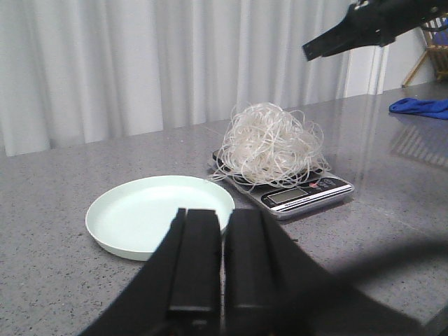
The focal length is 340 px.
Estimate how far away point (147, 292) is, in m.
0.071
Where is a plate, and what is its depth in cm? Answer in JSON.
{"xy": [157, 218], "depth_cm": 44.9}
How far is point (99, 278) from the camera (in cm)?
34.9
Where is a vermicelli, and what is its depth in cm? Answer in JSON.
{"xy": [269, 147], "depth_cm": 49.1}
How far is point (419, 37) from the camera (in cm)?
132.0
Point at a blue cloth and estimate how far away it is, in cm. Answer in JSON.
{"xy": [420, 106], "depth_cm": 96.3}
